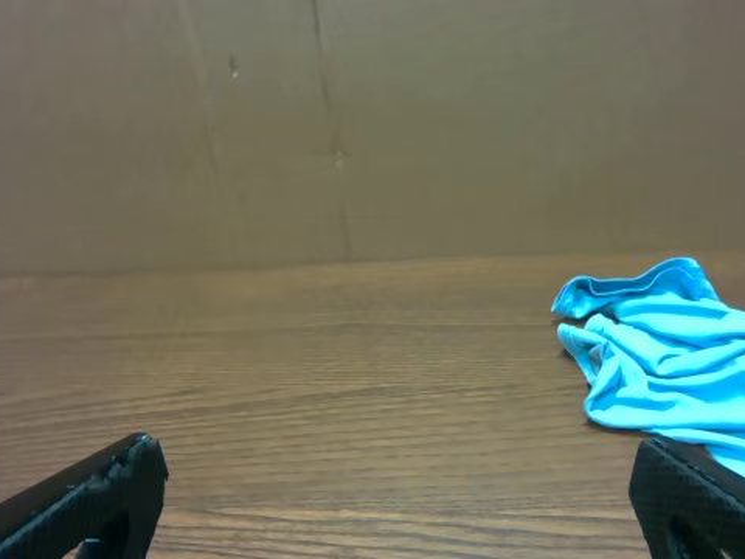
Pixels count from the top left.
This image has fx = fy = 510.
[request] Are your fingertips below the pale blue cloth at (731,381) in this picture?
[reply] Yes.
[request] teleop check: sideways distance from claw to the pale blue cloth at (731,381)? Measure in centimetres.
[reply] Just about 23 centimetres right.
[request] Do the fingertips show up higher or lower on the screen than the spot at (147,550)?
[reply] In the image, the fingertips appear higher than the spot at (147,550).
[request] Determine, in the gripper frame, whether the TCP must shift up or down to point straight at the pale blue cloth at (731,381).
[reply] It's down.
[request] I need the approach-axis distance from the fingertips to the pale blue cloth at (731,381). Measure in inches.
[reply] I'd say 9 inches.
